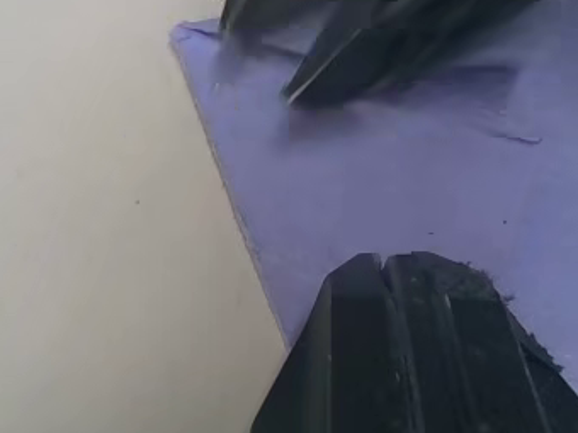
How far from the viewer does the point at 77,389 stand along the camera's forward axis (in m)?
0.09

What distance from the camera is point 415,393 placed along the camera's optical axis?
6.0cm

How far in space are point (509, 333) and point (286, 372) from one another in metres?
0.02

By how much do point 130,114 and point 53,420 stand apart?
50 mm

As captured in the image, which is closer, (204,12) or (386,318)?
(386,318)

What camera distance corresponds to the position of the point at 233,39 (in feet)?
0.40

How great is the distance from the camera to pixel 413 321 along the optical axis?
0.220ft

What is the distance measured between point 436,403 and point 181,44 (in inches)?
3.30

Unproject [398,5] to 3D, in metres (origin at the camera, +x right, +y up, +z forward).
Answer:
(0.016, 0.031, 0.096)

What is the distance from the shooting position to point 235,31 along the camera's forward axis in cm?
11.2

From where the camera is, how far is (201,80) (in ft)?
0.38

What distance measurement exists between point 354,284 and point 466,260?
1.16 inches

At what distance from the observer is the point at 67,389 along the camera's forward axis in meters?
0.09

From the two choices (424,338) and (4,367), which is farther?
(4,367)

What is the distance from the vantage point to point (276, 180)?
104 millimetres

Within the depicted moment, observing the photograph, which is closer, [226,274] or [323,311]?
[323,311]

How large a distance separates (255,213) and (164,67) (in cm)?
3.5

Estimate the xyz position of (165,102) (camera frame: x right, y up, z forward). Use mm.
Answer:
(-21, 19, 115)

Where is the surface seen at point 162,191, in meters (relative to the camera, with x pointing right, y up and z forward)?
(-0.020, 0.004, 0.107)

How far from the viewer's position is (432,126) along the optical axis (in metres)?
0.11
